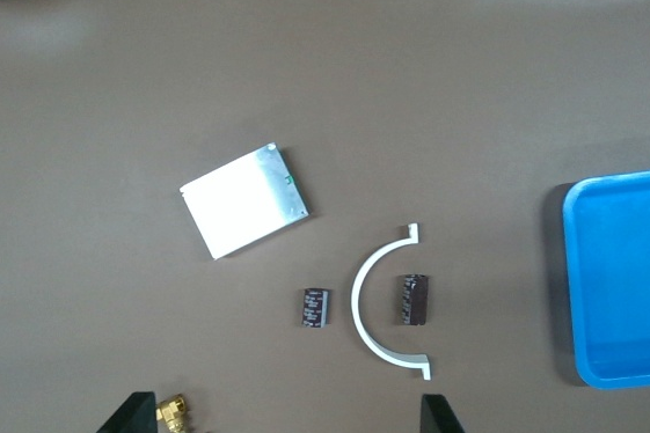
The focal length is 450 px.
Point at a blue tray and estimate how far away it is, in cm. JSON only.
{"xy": [622, 220], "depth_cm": 56.6}
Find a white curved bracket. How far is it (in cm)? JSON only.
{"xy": [409, 360], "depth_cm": 57.4}
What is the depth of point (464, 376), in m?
0.591
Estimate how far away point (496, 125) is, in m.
0.567
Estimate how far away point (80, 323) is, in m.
0.607
